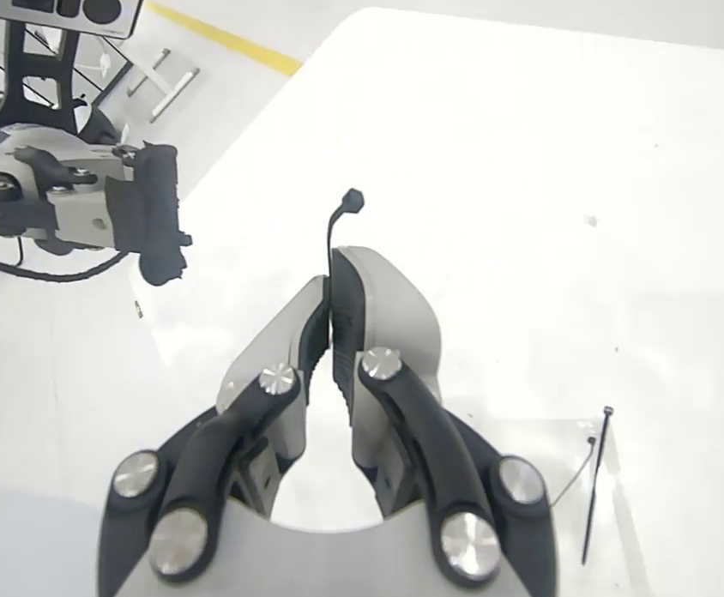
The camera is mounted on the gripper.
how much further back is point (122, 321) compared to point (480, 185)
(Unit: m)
1.401 meters

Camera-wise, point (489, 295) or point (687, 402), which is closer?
point (687, 402)

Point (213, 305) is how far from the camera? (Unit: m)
0.483 meters

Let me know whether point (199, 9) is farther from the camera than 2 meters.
yes

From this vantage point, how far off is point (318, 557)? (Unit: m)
0.060 meters

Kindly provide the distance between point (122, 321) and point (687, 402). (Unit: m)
2.057 meters

